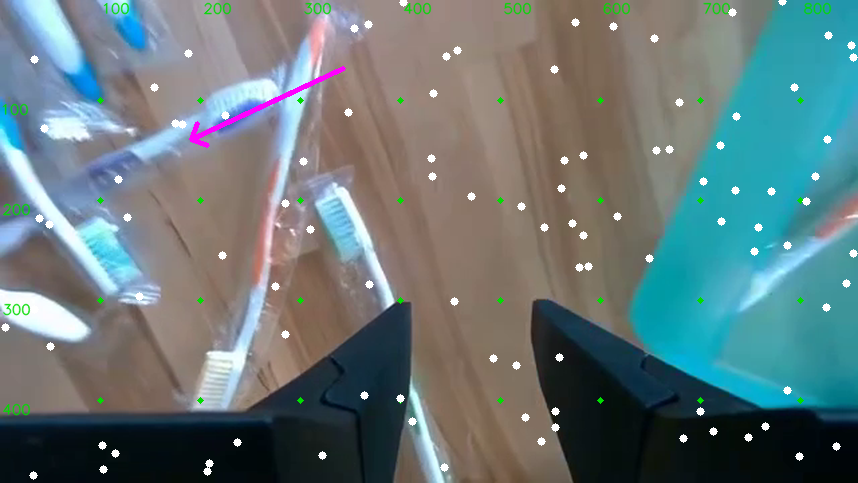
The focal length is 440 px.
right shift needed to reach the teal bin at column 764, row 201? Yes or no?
Yes.
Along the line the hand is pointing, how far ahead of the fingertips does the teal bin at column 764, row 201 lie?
82 mm.
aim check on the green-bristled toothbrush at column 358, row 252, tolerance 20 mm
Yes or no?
No.
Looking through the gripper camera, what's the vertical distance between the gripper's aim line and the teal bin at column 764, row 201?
Up 7 mm.
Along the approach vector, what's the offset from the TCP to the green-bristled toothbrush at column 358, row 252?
91 mm.
